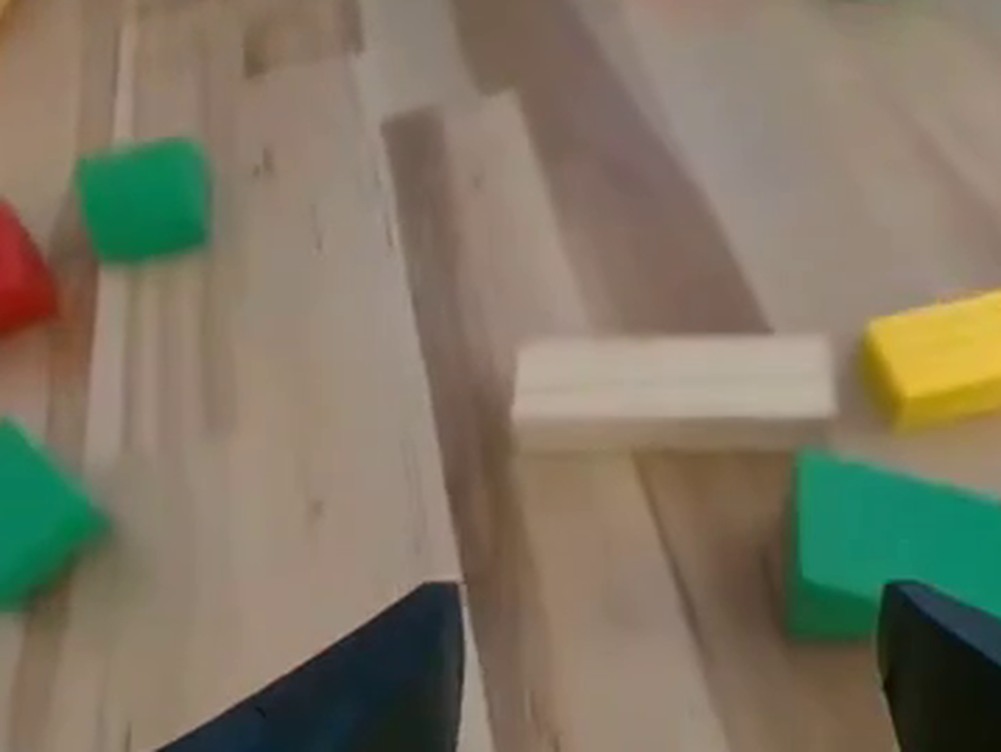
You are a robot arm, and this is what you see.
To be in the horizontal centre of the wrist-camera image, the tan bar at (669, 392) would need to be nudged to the left.
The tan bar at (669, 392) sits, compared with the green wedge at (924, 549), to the left in the photo.
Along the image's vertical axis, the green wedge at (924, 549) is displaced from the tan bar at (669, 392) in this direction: down.
